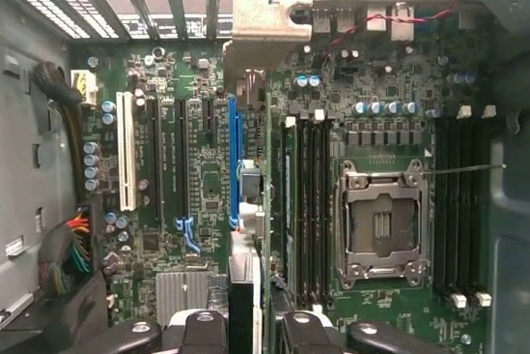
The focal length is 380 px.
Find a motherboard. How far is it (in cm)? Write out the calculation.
Position in the image: (376, 237)
Edges: (103, 199), (486, 186)
Size in the image = √((486 - 103)² + (199 - 186)²) = 383 px
True size ≈ 30.3 cm
Depth = focal length × true size / size in the image = 380 × 30.3 / 383 = 30.1 cm
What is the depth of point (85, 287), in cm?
23.5
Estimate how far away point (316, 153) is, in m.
0.292
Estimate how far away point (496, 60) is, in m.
0.292
